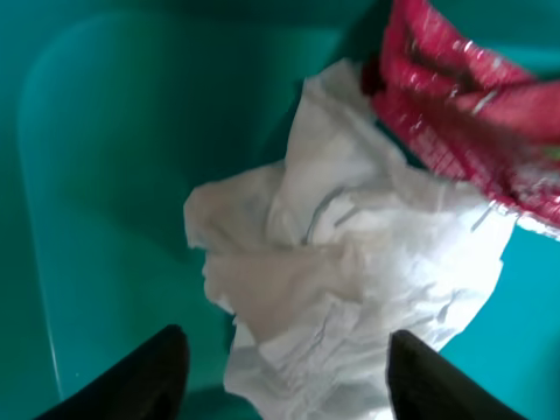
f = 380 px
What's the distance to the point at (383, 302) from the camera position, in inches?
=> 3.8
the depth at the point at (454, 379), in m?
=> 0.066
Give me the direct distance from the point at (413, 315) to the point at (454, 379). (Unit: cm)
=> 3.2
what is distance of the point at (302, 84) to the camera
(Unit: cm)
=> 9.8
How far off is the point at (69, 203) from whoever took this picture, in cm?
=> 11.0
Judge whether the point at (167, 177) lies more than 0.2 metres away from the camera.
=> No.
